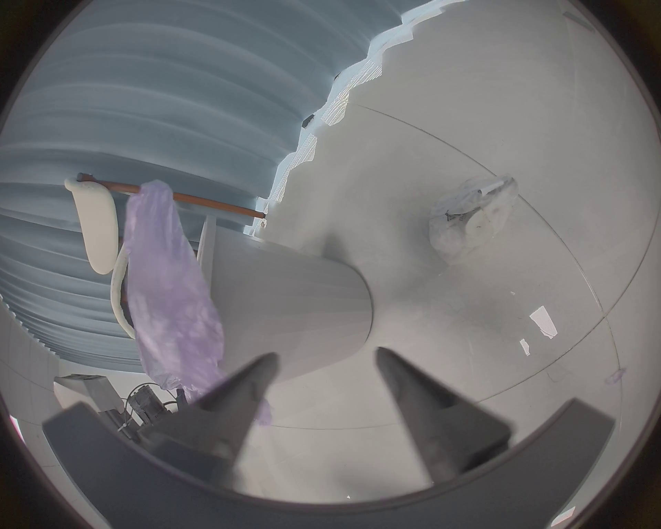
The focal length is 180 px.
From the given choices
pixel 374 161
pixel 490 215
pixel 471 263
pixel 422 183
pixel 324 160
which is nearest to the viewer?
pixel 490 215

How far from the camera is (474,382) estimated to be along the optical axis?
15.4cm

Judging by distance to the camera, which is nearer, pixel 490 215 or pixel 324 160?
pixel 490 215

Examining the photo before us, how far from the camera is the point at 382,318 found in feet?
0.88

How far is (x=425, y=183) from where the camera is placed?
24.4 centimetres

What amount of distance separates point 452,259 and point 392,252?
9.2cm

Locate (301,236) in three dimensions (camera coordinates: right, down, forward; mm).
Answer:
(-73, -75, 456)

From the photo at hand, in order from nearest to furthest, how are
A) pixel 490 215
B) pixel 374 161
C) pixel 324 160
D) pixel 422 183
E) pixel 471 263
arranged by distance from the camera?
pixel 490 215
pixel 471 263
pixel 422 183
pixel 374 161
pixel 324 160

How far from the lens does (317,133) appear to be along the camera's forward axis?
1.607 feet

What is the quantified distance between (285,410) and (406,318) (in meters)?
0.47

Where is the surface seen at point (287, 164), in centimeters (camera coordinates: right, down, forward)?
(-15.3, -36.9, 59.6)

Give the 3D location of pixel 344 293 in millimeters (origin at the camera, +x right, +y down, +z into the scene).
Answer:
(20, 39, 237)

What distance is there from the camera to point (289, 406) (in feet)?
1.36

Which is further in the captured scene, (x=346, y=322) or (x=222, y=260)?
(x=346, y=322)

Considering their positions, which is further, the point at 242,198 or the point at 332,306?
the point at 242,198

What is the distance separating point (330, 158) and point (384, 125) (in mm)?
161

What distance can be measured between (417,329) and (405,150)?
300mm

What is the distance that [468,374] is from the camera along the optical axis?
0.16 m

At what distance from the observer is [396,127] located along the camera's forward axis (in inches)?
11.36

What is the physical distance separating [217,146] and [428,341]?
0.74m

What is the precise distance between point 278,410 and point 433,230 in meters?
0.63

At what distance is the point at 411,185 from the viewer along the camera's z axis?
0.855 feet

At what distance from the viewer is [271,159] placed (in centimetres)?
57.7
